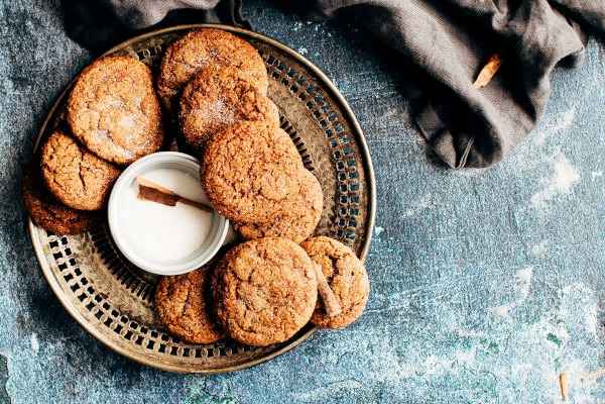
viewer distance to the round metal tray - 682 mm
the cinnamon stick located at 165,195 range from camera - 650 mm
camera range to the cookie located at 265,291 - 644 mm
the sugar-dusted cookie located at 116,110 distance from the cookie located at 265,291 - 165 mm
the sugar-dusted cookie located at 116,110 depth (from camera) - 641 mm
